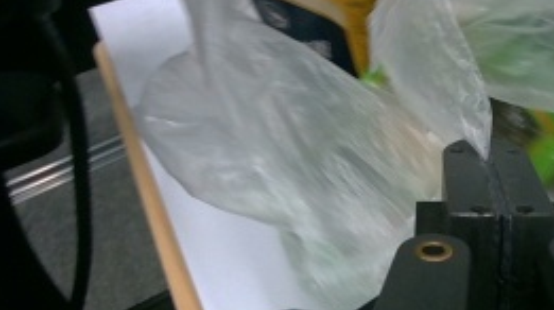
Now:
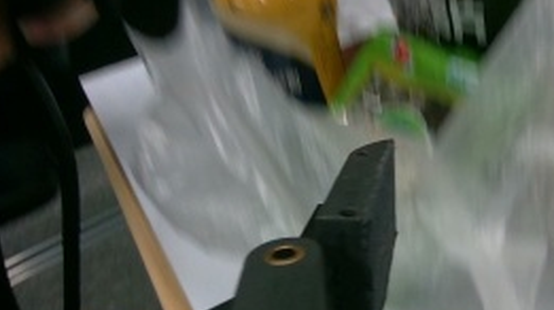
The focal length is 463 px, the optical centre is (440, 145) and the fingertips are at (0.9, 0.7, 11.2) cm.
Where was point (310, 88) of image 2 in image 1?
[339, 50]
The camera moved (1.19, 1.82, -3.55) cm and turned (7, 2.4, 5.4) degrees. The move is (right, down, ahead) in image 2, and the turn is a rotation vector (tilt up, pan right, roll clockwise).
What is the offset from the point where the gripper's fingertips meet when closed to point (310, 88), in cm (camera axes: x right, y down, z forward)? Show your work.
Match in image 1: (339, 50)
Lens distortion: small
With the camera's turn undone = (339, 50) rotated by (-7, -2.4, -5.4) degrees = (314, 118)
Parallax in y = 118 - 88 = 30 px
Pixels from centre = 118 - 145 = -27 px
Depth = (focal length · move down - pixels from centre · move ahead) / parallax = (463 · 1.82 - (-27) · (-3.55)) / 30 = (842.66 - 95.85) / 30 = 746.81 / 30 = 24.9 cm
Right of the camera = (x - centre x) · depth / focal length = (310 - 440) · 24.9 / 463 = -7.0 cm
Down from the camera = (y - centre y) · depth / focal length = (88 - 145) · 24.9 / 463 = -3.1 cm
From the fingertips = (right, down, depth) - fingertips = (-7.0, -3.1, 24.9) - (0.9, 0.7, 11.2) = (-7.9, -3.8, 13.7) cm
If I closed now, would that point be between the fingertips? no
